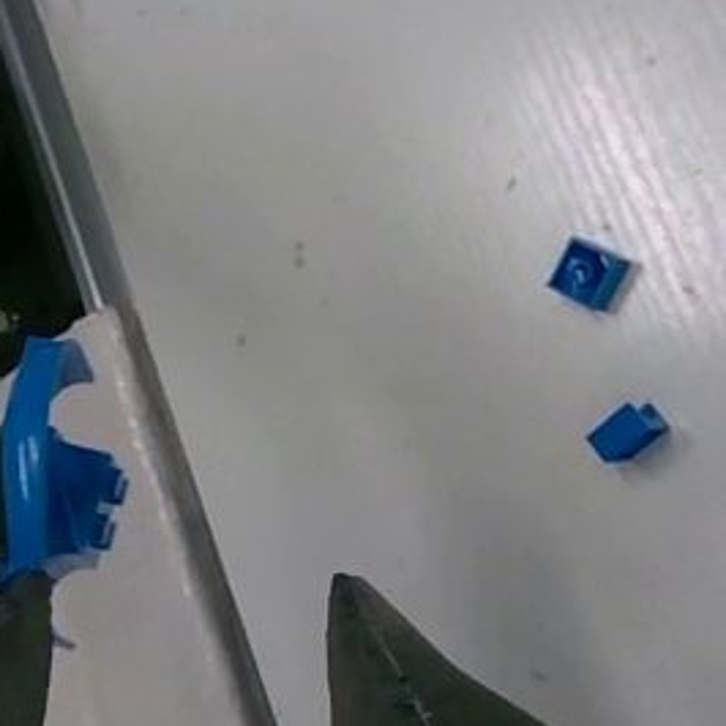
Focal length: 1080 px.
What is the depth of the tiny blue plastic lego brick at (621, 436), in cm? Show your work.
Real size ≈ 1.9 cm
Edges: (598, 454), (657, 410)
Apparent size = √((657 - 598)² + (454 - 410)²) = 74 px
Depth = focal length · real size / apparent size = 1080 · 1.9 / 74 = 27.7 cm
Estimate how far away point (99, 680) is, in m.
0.464
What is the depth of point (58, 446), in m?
0.161
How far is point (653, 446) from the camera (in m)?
0.298
